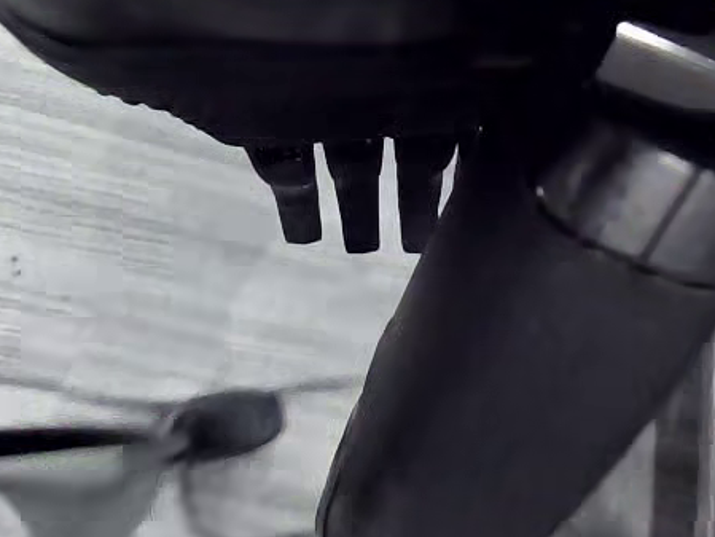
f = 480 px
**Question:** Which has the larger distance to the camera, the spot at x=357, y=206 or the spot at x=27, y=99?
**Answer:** The spot at x=27, y=99.

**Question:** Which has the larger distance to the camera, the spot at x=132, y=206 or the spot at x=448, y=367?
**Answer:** The spot at x=132, y=206.

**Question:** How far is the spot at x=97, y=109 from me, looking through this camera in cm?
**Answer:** 63.6 cm.

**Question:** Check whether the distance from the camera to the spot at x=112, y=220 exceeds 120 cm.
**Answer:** Nope.

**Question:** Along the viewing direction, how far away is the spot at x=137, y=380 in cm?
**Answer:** 58.6 cm.

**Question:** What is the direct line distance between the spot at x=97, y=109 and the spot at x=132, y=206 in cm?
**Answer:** 13.5 cm.

